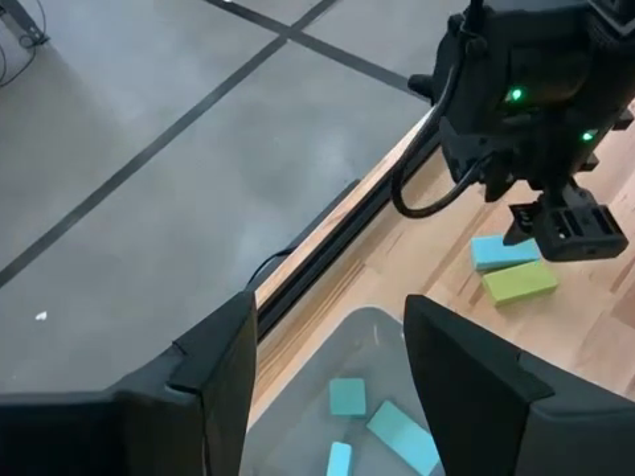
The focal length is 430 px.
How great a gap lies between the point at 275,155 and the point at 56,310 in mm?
1003

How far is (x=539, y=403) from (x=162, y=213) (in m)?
1.73

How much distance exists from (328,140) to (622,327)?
4.621 feet

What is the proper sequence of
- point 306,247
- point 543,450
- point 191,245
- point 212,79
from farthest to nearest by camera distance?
point 212,79 > point 191,245 > point 306,247 > point 543,450

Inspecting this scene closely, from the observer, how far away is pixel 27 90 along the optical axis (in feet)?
7.32

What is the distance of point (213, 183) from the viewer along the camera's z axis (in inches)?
66.84

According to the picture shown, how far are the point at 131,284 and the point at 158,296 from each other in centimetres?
12.5

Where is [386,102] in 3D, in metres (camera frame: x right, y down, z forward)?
(0.281, -0.552, 1.754)

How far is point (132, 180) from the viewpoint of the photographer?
177.7 centimetres

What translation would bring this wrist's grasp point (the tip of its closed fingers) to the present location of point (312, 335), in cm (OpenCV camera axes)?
(-1.2, 7.8, 32.3)

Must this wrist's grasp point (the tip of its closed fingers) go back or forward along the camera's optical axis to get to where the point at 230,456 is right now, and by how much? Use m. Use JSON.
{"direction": "back", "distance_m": 0.030}

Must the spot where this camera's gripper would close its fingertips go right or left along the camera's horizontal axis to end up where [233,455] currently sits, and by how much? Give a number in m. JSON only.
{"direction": "left", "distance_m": 0.023}

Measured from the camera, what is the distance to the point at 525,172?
328 mm

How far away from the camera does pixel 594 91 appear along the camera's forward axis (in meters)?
0.26

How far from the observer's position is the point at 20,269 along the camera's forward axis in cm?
164.0

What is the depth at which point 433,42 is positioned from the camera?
1891mm

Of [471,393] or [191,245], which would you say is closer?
[471,393]

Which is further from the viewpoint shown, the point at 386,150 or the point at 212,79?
the point at 212,79

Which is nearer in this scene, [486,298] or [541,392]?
[541,392]

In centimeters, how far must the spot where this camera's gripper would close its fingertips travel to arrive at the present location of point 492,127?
22.2

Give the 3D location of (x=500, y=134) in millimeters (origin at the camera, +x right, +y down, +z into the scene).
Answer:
(124, -71, 294)

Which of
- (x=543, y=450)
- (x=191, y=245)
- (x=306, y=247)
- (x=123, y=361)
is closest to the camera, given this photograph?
(x=543, y=450)

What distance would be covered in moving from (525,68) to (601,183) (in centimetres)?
30.6

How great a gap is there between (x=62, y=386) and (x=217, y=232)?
723mm

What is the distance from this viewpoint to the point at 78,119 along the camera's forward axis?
6.691 feet

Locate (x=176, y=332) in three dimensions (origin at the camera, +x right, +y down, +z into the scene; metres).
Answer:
(-0.467, 0.313, 1.400)

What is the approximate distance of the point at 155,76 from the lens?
211.3 centimetres
